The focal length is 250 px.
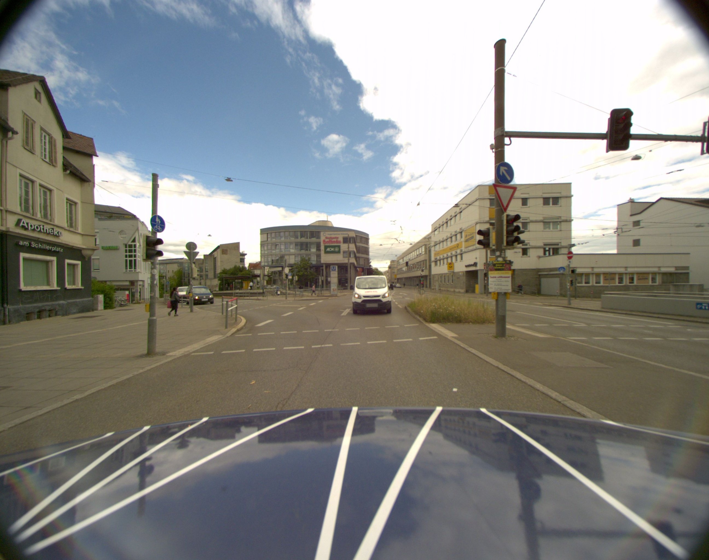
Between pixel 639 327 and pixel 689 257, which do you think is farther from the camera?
pixel 689 257

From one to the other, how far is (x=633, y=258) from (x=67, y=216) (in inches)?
2124

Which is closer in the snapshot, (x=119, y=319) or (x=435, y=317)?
(x=435, y=317)

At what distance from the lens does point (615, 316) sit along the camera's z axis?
1249cm

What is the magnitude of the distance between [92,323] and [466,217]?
41.8m

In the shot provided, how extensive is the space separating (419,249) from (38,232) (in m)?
68.7

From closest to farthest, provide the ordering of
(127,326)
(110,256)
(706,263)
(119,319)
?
(127,326)
(119,319)
(110,256)
(706,263)

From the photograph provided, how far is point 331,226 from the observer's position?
71.6m

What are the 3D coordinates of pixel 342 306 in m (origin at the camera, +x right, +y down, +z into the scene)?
(-0.97, 1.69, 17.35)

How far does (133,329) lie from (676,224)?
61171mm

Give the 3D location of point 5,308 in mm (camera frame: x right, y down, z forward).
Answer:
(-15653, 1161, 11111)

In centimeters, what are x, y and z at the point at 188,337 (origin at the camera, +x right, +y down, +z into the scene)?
(-550, 178, 818)

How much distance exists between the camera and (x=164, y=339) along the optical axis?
788cm

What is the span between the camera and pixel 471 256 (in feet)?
121

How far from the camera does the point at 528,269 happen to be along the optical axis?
33844 mm

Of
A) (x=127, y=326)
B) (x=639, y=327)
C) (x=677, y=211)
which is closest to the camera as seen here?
(x=639, y=327)

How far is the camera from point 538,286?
33.9m

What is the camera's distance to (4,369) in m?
5.48

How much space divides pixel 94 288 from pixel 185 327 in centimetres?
1676

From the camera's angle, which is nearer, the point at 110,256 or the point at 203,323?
the point at 203,323

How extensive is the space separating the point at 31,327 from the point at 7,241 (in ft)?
13.1

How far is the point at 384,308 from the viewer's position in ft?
42.0

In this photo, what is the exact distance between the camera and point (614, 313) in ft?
44.4
